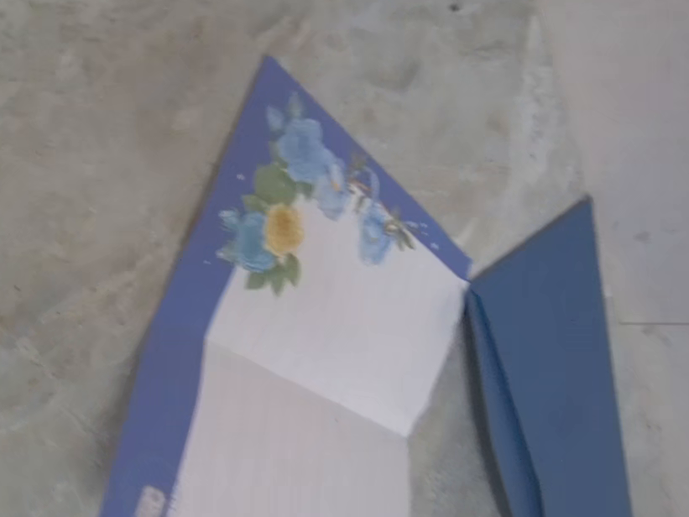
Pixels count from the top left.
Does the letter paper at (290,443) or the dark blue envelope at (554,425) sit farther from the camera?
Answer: the dark blue envelope
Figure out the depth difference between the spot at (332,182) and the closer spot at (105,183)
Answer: 6.4 cm
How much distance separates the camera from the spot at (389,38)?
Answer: 23.6 cm
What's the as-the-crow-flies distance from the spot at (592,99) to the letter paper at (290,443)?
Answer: 23.9 cm
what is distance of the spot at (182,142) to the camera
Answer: 16.7 cm
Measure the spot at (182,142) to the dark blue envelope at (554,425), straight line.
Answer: 23.4 cm
